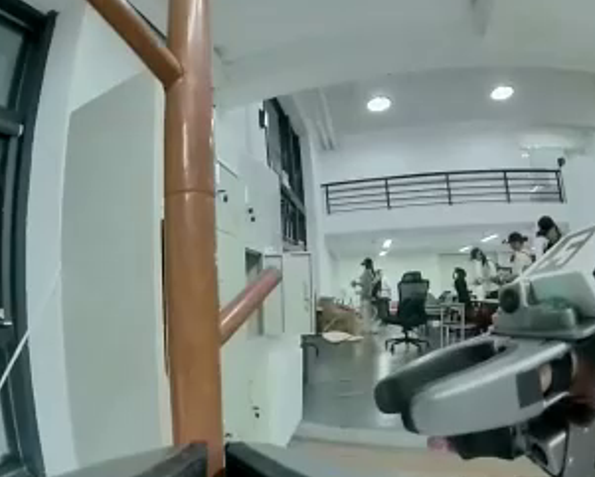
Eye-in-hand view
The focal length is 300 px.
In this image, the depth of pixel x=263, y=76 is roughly 2.21 m.
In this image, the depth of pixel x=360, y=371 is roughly 3.21 m.
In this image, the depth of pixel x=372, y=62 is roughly 2.06 m.
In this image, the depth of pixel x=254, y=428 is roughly 1.21 m.
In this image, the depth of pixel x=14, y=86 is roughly 1.00 m.
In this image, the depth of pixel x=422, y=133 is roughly 7.30 m.
